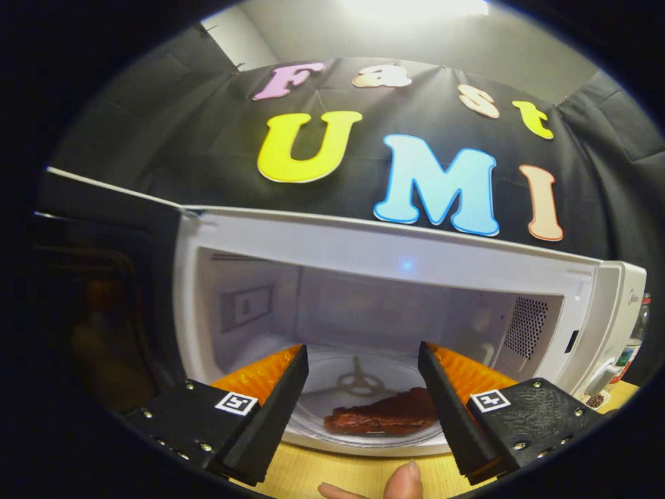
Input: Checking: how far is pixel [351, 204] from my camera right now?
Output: Approx. 54.8 cm
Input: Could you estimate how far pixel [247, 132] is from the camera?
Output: Approx. 65.5 cm
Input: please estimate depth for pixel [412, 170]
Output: Approx. 54.1 cm
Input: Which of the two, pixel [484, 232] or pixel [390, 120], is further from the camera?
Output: Pixel [390, 120]
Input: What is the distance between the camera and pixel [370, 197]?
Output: Approx. 54.4 cm
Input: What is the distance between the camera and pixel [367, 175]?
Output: Approx. 55.6 cm
